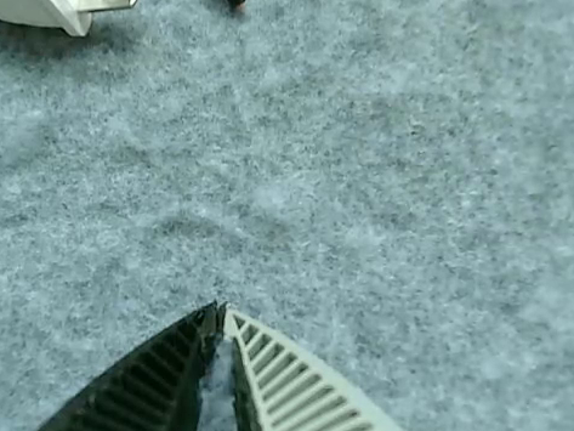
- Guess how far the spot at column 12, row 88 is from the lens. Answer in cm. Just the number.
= 14.5
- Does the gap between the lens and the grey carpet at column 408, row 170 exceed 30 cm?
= No
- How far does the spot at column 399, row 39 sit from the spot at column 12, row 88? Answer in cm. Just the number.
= 10.3
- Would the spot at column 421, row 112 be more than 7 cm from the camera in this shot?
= Yes
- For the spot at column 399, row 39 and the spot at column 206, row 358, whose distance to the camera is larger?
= spot at column 399, row 39
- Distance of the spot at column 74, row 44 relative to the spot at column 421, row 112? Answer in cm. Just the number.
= 9.3
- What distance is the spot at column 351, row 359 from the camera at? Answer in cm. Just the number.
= 13.8
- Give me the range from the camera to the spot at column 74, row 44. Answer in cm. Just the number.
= 14.4
